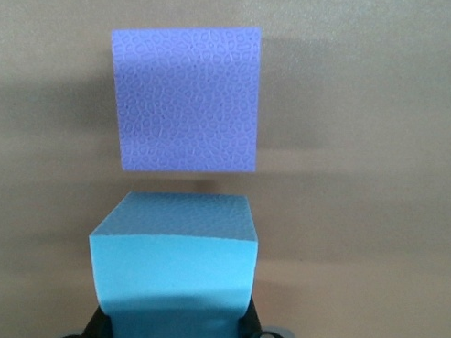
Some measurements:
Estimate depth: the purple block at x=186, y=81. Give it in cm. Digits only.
14.0

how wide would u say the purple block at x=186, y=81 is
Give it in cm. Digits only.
5.8

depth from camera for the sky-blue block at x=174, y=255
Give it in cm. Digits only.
12.7

